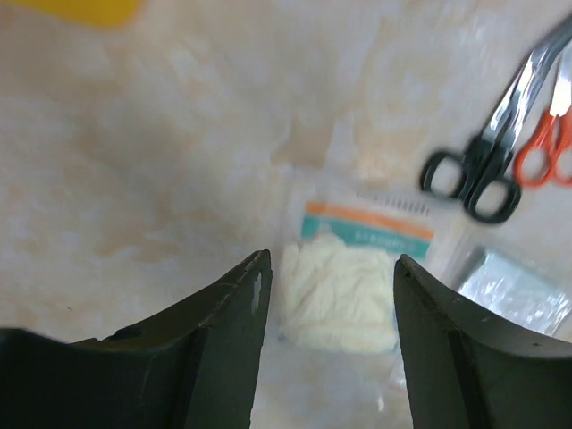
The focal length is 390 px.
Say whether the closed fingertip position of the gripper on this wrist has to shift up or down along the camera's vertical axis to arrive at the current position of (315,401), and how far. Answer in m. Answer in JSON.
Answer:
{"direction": "down", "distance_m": 0.114}

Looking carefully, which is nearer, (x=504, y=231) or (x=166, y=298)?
(x=504, y=231)

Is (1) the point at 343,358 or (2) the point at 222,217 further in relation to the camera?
(1) the point at 343,358

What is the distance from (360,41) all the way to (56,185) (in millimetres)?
194

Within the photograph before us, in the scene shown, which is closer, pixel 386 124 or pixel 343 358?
pixel 386 124

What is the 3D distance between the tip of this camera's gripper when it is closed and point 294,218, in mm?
91

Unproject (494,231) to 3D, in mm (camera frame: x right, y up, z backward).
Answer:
(132, -11, -230)

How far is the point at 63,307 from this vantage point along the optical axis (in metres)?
0.264

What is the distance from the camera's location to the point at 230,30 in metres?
0.211

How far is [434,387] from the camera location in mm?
85

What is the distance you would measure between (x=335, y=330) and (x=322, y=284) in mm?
35

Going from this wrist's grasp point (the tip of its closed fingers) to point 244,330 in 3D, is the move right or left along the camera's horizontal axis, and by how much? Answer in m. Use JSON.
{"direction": "left", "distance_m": 0.028}

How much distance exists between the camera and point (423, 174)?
0.224 meters

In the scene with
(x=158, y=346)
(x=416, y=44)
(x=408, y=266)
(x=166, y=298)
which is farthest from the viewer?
(x=166, y=298)

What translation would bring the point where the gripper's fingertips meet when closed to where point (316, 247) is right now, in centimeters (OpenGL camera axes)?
(0.3, -0.1, -9.3)

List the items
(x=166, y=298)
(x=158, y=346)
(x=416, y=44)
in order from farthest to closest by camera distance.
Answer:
(x=166, y=298) → (x=416, y=44) → (x=158, y=346)

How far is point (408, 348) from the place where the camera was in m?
0.113

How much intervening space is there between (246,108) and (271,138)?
0.021m

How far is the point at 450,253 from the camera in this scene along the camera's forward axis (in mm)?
236

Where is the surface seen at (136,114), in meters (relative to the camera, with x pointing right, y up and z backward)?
(-0.083, 0.056, -0.227)

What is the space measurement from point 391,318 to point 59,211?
21.8 cm

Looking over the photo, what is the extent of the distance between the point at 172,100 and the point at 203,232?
3.10 inches

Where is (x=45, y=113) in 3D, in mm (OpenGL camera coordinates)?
(-134, 56, -230)

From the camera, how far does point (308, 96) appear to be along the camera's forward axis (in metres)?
0.217

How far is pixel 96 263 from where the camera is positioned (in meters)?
0.254

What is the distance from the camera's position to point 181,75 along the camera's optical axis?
219 millimetres

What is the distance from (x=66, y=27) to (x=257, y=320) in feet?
0.634
